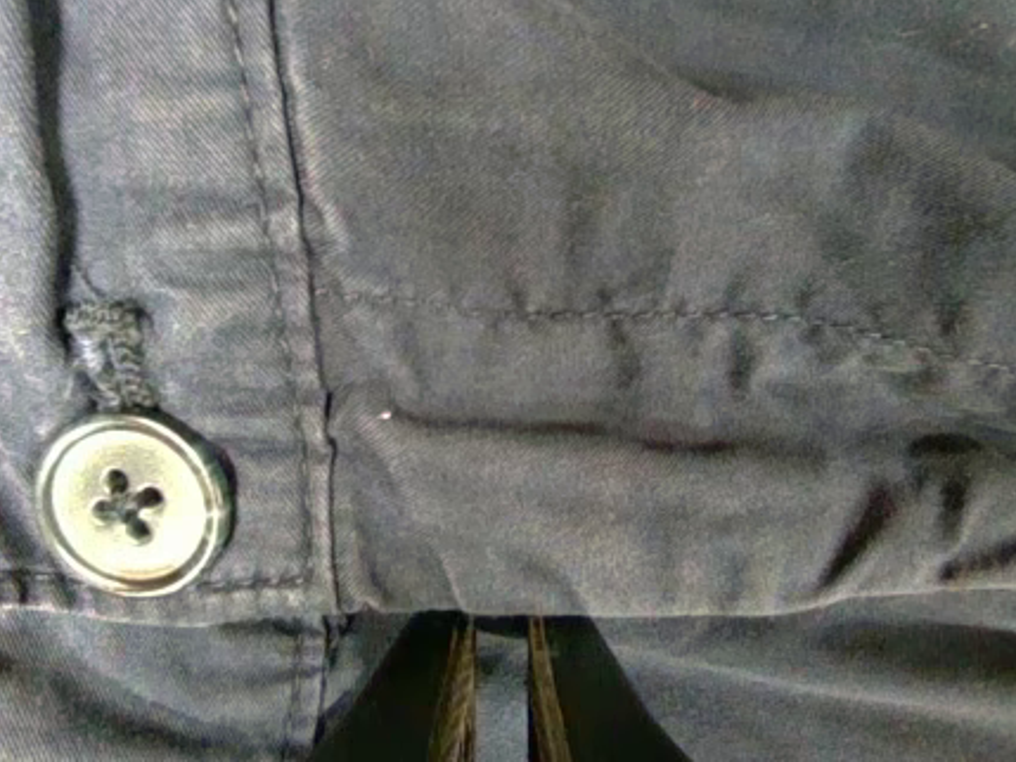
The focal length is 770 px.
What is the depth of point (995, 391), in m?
0.09
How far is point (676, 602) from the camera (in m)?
0.08
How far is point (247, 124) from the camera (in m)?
0.06
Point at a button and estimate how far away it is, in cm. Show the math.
Location: (133, 500)
Opposite edges: (83, 576), (177, 434)
Size in pixels = sqrt((177 - 83)^2 + (576 - 434)^2) = 170 px
Real size: about 1.6 cm
Distance from the camera = focal length * real size / size in pixels = 770 * 1.6 / 170 = 7.2 cm
